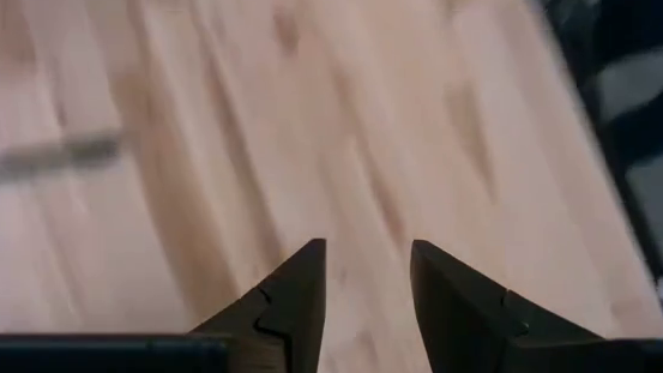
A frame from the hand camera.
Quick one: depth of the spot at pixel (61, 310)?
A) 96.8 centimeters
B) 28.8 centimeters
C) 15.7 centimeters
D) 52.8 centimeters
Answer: B
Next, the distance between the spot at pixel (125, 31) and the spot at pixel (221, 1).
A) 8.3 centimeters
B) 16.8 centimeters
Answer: A
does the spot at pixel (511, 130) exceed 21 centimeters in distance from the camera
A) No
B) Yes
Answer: B
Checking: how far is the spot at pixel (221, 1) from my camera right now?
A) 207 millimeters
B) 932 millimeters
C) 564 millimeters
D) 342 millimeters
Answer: D
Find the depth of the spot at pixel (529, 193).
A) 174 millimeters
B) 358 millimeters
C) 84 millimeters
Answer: B
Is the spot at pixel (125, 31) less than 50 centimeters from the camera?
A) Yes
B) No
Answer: A
